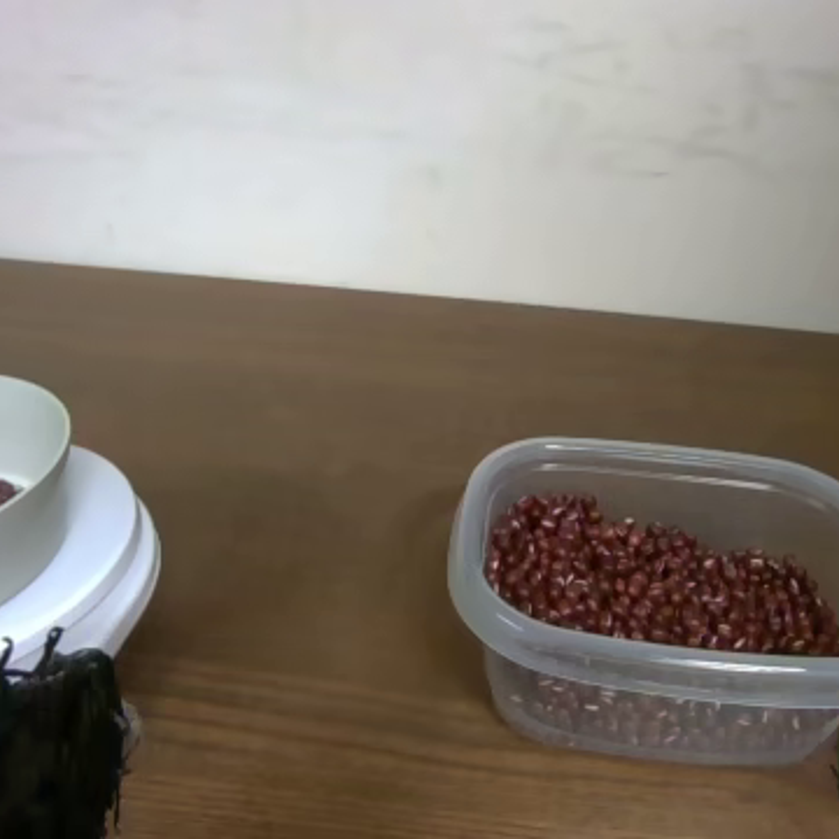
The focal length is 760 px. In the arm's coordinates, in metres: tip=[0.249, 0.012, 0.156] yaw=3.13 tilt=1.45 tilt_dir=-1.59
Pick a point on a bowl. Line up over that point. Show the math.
Bowl: pixel (628, 698)
Spot straight below the gripper: below the image
Offset right in the image ~ 0.050 m
Offset up in the image ~ 0.101 m
Image right, in the arm's axes = (cos(yaw), sin(yaw)) = (cos(3.13), sin(3.13)) = (-1.000, 0.012)
Image up, in the arm's axes = (-sin(yaw), cos(yaw)) = (-0.012, -1.000)
Move = offset right * image right + offset up * image up = 0.050 * (-1.000, 0.012) + 0.101 * (-0.012, -1.000) = (-0.051, -0.100) m
New position = tip + move = (0.249, 0.012) + (-0.051, -0.100) = (0.198, -0.088) m
Distance to move = sqrt((-0.051)**2 + (-0.100)**2) = 0.112 m
Lined up already (within 0.02 m)? 0.112 >= 0.02, so no
